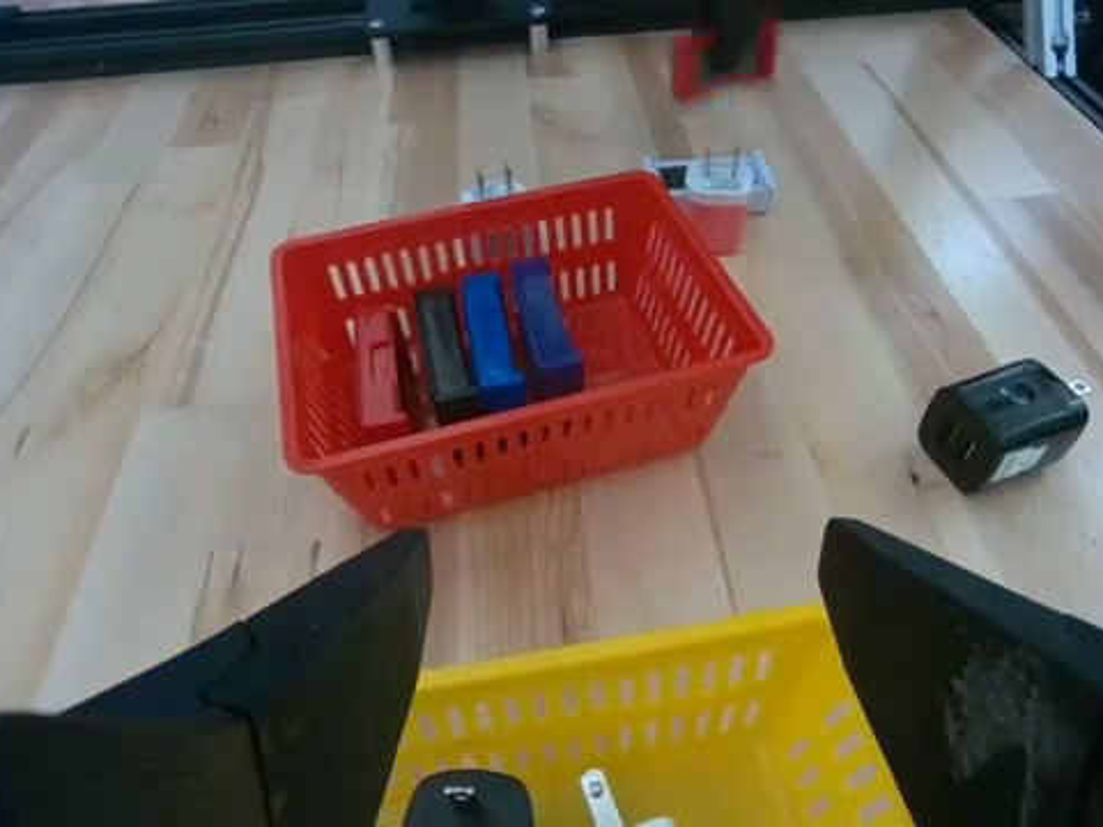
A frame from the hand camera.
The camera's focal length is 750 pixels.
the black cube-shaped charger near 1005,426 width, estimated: 1.4 inches
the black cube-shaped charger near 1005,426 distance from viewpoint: 9.5 inches
